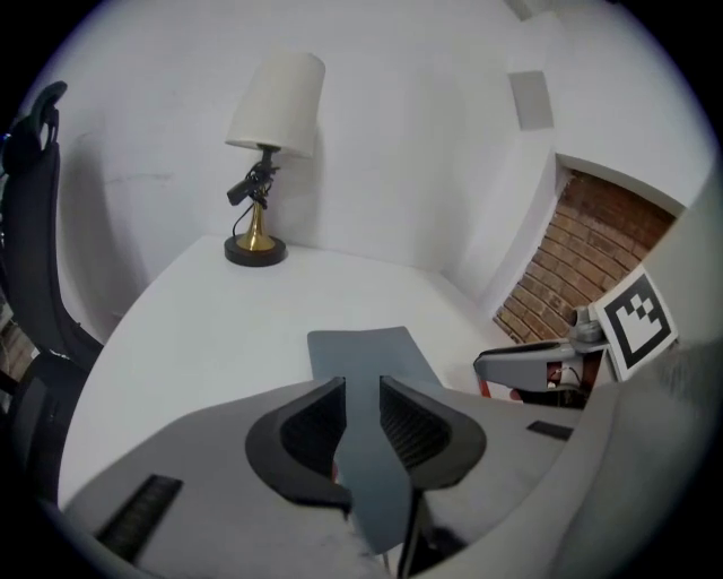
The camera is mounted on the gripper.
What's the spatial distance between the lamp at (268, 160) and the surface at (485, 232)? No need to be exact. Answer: 77 cm
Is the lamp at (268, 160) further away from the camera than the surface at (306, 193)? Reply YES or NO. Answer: NO
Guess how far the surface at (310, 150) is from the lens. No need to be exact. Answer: 25 cm
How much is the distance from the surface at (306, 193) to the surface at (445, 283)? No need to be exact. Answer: 54 cm
